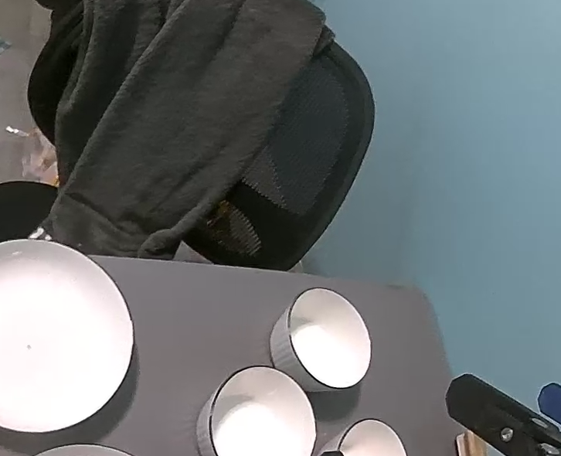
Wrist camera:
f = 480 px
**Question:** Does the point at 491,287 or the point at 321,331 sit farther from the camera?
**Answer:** The point at 491,287

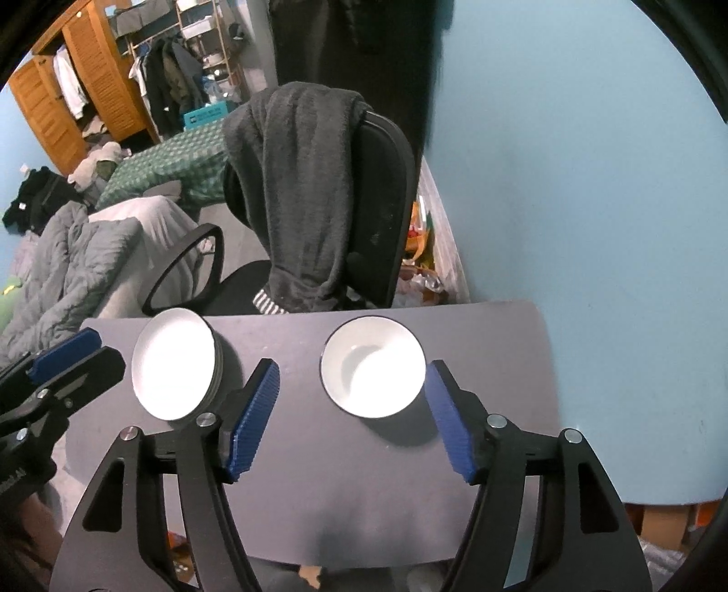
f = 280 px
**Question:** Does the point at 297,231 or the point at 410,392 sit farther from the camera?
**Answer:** The point at 297,231

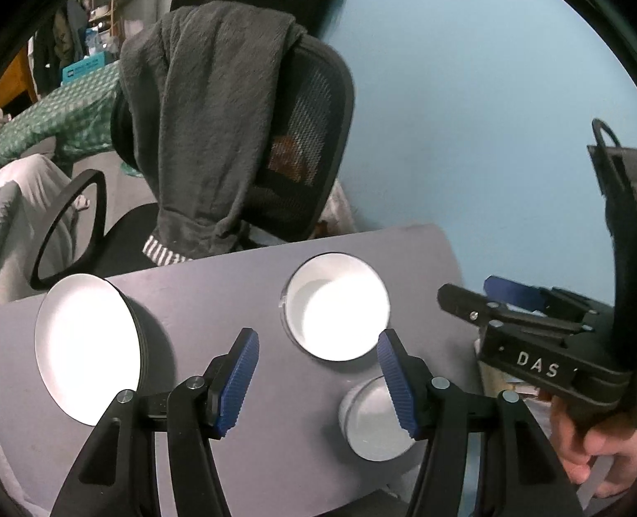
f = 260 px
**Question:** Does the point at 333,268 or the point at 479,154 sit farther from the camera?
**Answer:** The point at 479,154

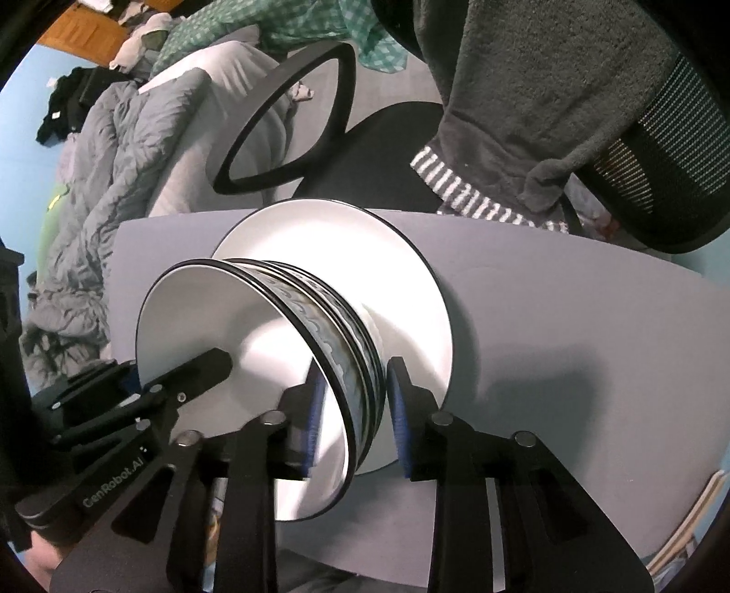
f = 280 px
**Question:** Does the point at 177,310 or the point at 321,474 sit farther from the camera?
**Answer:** The point at 177,310

